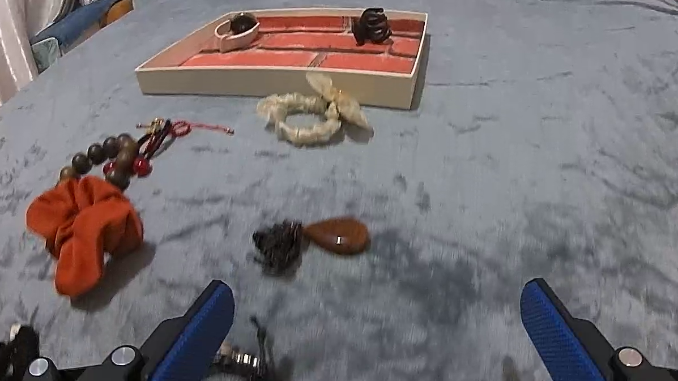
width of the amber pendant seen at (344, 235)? 2.2 cm
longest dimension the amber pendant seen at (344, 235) 3.5 cm
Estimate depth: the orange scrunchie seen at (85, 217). 14.7 cm
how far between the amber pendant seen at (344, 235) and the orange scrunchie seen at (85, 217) 15.4 cm
